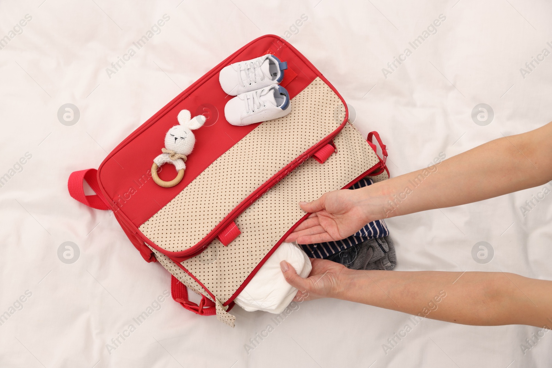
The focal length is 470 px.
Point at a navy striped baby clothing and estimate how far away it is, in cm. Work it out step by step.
Location: (352, 240)
Opposite edges: (311, 257), (382, 220)
Size in the image = √((382 - 311)² + (257 - 220)²) = 80 px
Physical size ≈ 13.8 cm
Distance = focal length · physical size / size in the image = 470 · 13.8 / 80 = 81.1 cm
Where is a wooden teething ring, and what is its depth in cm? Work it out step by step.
Location: (163, 182)
Opposite edges: (151, 174), (181, 180)
Size in the image = √((181 - 151)² + (180 - 174)²) = 31 px
Physical size ≈ 4.7 cm
Distance = focal length · physical size / size in the image = 470 · 4.7 / 31 = 71.3 cm
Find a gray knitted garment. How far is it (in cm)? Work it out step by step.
Location: (368, 255)
Opposite edges: (328, 259), (394, 252)
Size in the image = √((394 - 328)² + (259 - 252)²) = 66 px
Physical size ≈ 11.8 cm
Distance = focal length · physical size / size in the image = 470 · 11.8 / 66 = 84.0 cm
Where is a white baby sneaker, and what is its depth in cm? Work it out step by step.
Location: (252, 74)
Opposite edges: (220, 82), (287, 65)
Size in the image = √((287 - 220)² + (82 - 65)²) = 69 px
Physical size ≈ 11.4 cm
Distance = focal length · physical size / size in the image = 470 · 11.4 / 69 = 77.7 cm
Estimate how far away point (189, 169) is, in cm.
75.8
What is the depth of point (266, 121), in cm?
78.7
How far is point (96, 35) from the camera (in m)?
0.859
